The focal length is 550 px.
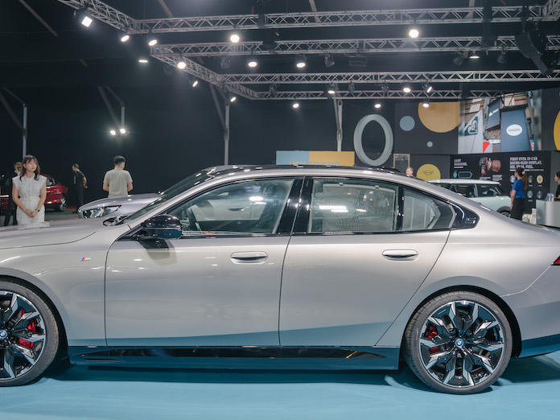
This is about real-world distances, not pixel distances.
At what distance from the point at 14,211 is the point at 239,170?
13.4m

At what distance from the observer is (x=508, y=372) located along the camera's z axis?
3.88 metres

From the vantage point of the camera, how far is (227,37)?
13.4 metres

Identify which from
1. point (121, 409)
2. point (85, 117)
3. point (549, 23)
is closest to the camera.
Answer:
point (121, 409)

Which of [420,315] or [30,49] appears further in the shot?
[30,49]

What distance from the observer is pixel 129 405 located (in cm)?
314

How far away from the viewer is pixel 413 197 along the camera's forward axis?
353 cm

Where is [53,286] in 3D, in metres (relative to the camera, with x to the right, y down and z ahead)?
(-1.34, 0.45, 3.20)

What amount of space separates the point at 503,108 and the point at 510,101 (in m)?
0.35

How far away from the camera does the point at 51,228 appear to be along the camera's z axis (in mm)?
3514

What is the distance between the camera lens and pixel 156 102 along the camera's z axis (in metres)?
21.5

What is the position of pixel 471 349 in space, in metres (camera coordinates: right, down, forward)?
(1.15, 0.84, 3.38)

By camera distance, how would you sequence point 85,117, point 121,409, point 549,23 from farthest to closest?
point 85,117 > point 549,23 > point 121,409

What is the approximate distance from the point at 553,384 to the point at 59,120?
68.0 feet

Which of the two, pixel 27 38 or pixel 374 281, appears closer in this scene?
pixel 374 281

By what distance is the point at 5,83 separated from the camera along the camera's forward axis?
1688 cm

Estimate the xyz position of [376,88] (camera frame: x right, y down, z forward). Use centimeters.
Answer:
(352, -448, 2012)

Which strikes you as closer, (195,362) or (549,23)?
(195,362)

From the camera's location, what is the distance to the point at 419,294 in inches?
130

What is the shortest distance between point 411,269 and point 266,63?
43.8 ft

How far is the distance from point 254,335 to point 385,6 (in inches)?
400

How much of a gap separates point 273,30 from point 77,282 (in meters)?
11.0

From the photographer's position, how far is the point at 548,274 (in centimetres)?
338
